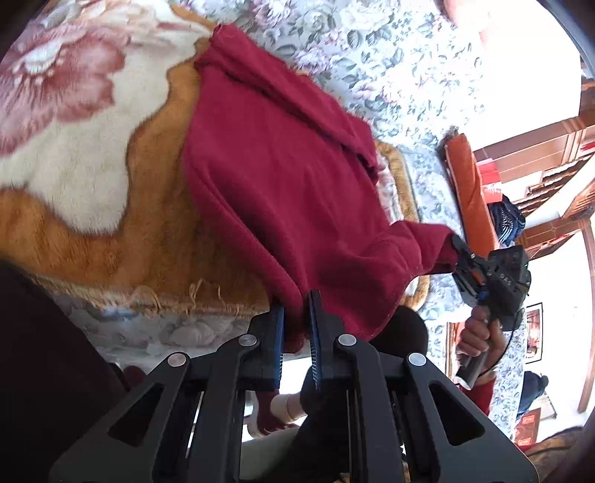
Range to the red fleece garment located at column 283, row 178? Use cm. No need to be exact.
Maybe 21 cm.
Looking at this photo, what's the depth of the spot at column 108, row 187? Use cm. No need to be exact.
The depth is 11 cm.
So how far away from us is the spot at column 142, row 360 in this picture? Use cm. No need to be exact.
The depth is 15 cm.
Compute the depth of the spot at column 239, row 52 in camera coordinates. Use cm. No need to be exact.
About 19 cm from the camera.
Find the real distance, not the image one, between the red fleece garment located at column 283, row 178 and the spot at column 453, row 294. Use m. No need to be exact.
The distance is about 0.47 m.
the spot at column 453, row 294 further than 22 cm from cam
Yes.
